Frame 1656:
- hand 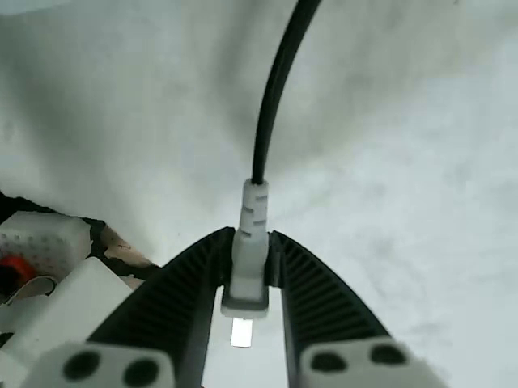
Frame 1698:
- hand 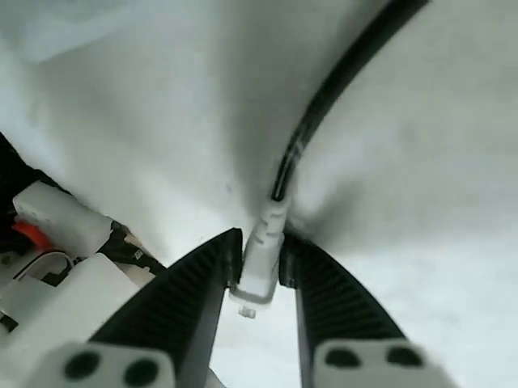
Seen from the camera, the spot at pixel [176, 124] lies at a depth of 10.9 cm.
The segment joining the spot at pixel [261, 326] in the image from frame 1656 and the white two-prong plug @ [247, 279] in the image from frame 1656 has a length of 9.6 cm.
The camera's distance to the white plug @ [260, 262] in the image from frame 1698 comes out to 11.8 cm.
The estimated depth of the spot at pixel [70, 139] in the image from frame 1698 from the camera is 14.5 cm.
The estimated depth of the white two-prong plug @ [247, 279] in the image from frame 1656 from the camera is 12.3 cm.
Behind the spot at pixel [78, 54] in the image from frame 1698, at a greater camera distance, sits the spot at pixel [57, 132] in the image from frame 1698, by 3.7 cm.
